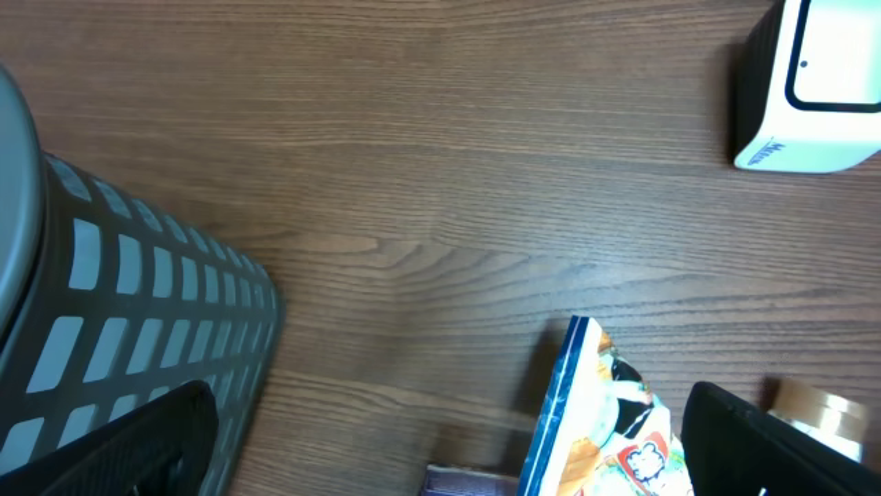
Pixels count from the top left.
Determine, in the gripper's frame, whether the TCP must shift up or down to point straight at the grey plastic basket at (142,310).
down
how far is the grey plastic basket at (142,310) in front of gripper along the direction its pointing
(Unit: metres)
0.094m
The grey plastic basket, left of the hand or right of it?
left
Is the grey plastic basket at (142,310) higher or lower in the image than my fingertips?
higher
